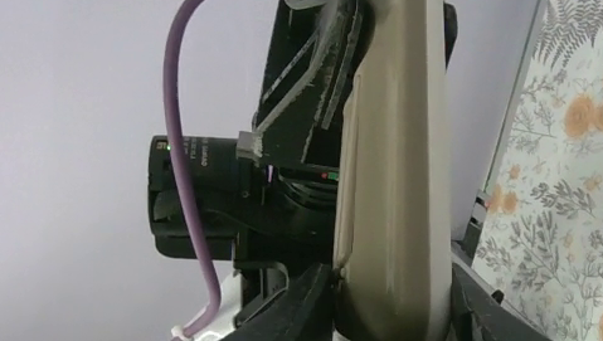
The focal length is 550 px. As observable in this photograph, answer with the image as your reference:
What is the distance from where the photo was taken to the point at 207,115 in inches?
27.56

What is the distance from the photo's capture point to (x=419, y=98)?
0.135m

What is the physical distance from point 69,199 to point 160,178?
1.486 ft

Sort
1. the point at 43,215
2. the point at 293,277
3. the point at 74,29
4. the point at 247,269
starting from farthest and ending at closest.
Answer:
the point at 43,215 > the point at 74,29 > the point at 247,269 > the point at 293,277

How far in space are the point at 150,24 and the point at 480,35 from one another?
16.35 inches

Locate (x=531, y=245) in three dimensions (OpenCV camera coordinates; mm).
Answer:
(257, 84, 575)

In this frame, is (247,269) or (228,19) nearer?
(247,269)

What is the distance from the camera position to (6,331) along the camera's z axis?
2.401 ft

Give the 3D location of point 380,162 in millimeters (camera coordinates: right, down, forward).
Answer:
(20, -2, 132)

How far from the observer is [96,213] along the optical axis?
0.711m

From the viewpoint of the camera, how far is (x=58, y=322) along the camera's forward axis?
2.428 feet

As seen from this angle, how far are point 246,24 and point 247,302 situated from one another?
41.1 centimetres

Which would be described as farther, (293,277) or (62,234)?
(62,234)

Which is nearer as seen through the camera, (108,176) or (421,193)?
(421,193)

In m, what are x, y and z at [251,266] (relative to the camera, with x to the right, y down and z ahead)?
(-0.029, 0.057, 0.331)

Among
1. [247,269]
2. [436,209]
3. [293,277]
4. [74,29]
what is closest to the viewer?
[436,209]

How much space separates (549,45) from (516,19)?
5.07 inches

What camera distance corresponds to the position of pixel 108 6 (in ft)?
2.146

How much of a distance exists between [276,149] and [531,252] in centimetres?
45.8

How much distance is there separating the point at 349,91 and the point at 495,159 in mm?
585

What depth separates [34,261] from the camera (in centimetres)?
71.5

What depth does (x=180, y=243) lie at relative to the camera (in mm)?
319

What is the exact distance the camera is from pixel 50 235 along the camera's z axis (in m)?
0.709
